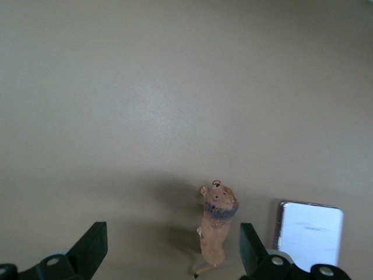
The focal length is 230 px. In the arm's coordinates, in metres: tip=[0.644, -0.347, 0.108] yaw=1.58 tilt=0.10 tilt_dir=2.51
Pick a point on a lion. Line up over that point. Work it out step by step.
Lion: pixel (215, 234)
Where the gripper would land: (175, 192)
Offset right in the image ≈ 0.043 m
Offset up in the image ≈ -0.037 m
Image right, in the arm's axes = (cos(yaw), sin(yaw)) = (cos(1.58), sin(1.58)) = (-0.009, 1.000)
Image up, in the arm's axes = (-sin(yaw), cos(yaw)) = (-1.000, -0.009)
Move = offset right · image right + offset up · image up = 0.043 · (-0.009, 1.000) + (-0.037) · (-1.000, -0.009) = (0.037, 0.043) m
New position = tip + move = (0.644, -0.347) + (0.037, 0.043) = (0.681, -0.304) m
Length of the move = √(0.037² + 0.043²) = 0.057 m
Lined up already (within 0.02 m)? 0.057 ≥ 0.02, so no
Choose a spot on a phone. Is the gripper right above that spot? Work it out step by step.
Phone: pixel (308, 234)
Where the gripper would land: (175, 192)
Offset right in the image ≈ 0.162 m
Offset up in the image ≈ -0.053 m
Image right, in the arm's axes = (cos(yaw), sin(yaw)) = (cos(1.58), sin(1.58)) = (-0.009, 1.000)
Image up, in the arm's axes = (-sin(yaw), cos(yaw)) = (-1.000, -0.009)
Move = offset right · image right + offset up · image up = 0.162 · (-0.009, 1.000) + (-0.053) · (-1.000, -0.009) = (0.052, 0.162) m
New position = tip + move = (0.644, -0.347) + (0.052, 0.162) = (0.696, -0.185) m
Length of the move = √(0.052² + 0.162²) = 0.170 m
Lined up (within 0.02 m)? 0.170 ≥ 0.02, so no
